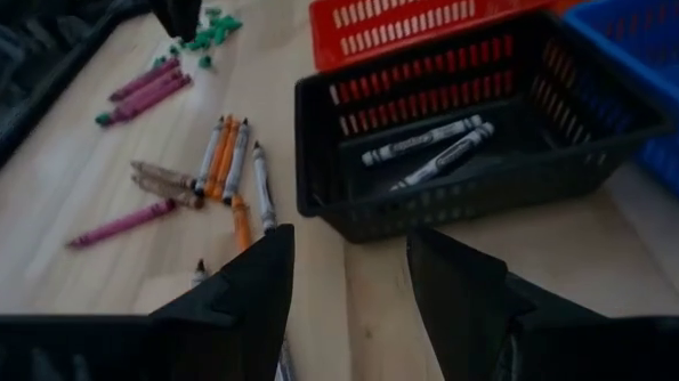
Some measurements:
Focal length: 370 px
how much further forward from the gripper tips to the orange crayon at [226, 160]
(A) 9 cm (B) 35 cm (C) 18 cm (D) 5 cm
(C) 18 cm
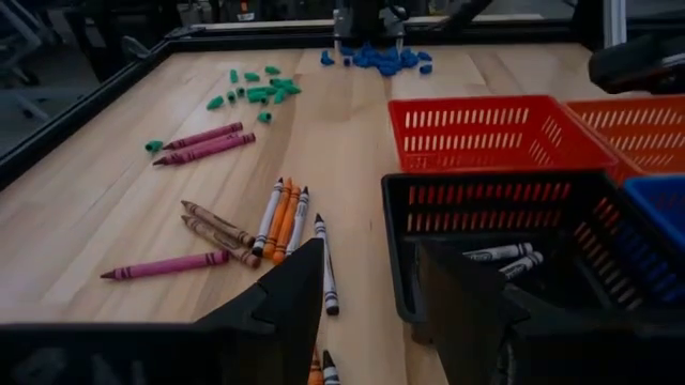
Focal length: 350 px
how much further forward from the gripper tips to the black basket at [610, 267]
(A) 6 cm (B) 10 cm (C) 4 cm
(B) 10 cm
